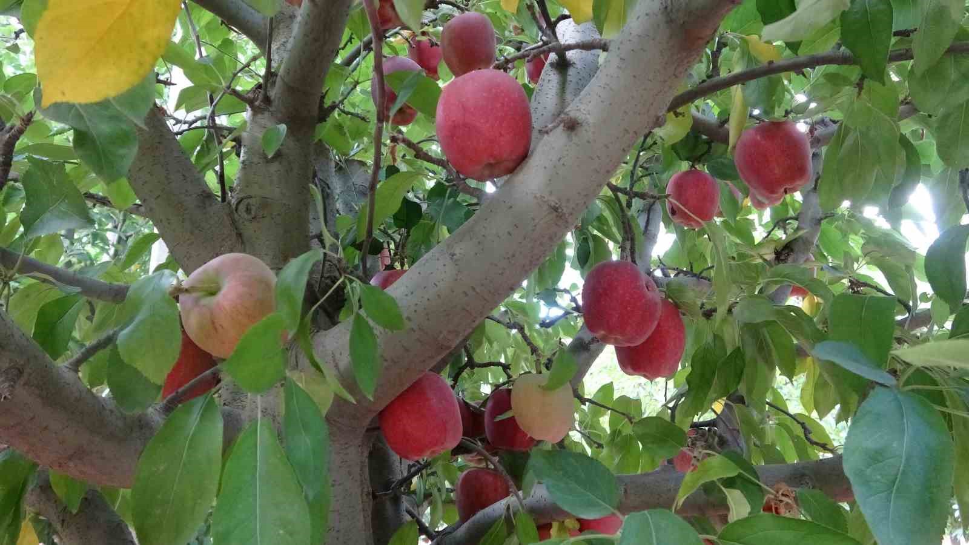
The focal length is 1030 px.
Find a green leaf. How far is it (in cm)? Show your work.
Location: (780, 532)
Edges: (721, 530), (857, 542)
Apparent size = sqrt((857 - 721)**2 + (542 - 530)**2) = 137 px
Actual size ~ 8.1 cm
Distance from the camera = focal length * actual size / apparent size = 1030 * 8.1 / 137 = 60.9 cm
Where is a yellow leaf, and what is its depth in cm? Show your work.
Location: (737, 115)
Edges: (733, 148), (739, 85)
Apparent size = sqrt((739 - 733)**2 + (148 - 85)**2) = 63 px
Actual size ~ 5.7 cm
Distance from the camera = focal length * actual size / apparent size = 1030 * 5.7 / 63 = 93.2 cm
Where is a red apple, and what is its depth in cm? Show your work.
Location: (484, 124)
Edges: (479, 70), (489, 178)
Apparent size = sqrt((489 - 479)**2 + (178 - 70)**2) = 108 px
Actual size ~ 8.3 cm
Distance from the camera = focal length * actual size / apparent size = 1030 * 8.3 / 108 = 79.2 cm
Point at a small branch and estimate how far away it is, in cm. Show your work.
Location: (552, 49)
Edges: (494, 63), (608, 41)
Apparent size = sqrt((608 - 494)**2 + (63 - 41)**2) = 116 px
Actual size ~ 9.2 cm
Distance from the camera = focal length * actual size / apparent size = 1030 * 9.2 / 116 = 81.7 cm
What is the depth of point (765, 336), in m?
0.946
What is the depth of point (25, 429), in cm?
67.6
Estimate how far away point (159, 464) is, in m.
0.627
